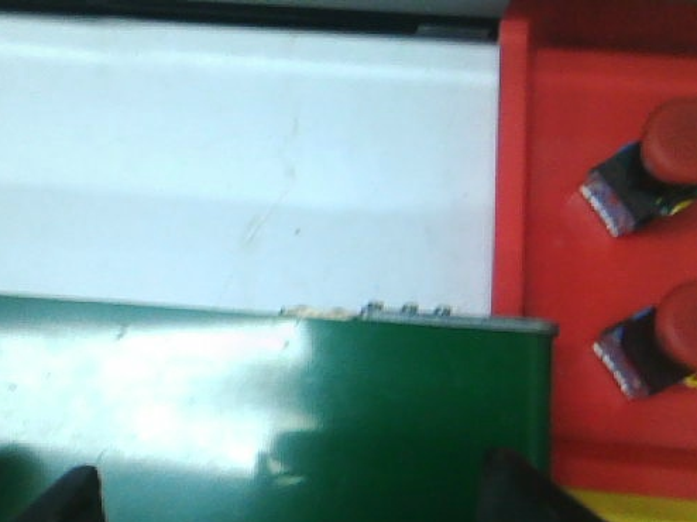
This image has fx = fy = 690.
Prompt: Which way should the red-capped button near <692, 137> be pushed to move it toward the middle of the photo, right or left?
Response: Left.

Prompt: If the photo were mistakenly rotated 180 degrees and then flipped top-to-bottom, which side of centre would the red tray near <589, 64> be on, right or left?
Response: Left.

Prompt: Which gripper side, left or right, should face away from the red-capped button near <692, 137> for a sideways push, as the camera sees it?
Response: Left.

